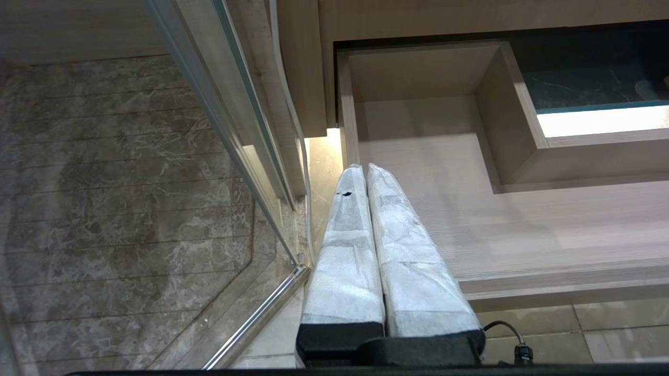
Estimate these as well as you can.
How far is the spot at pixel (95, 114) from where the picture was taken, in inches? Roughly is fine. Somewhere near 33 in.
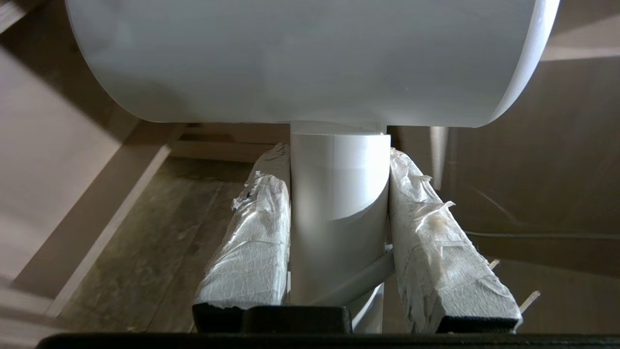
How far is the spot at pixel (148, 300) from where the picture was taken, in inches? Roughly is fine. Somewhere near 21 in.
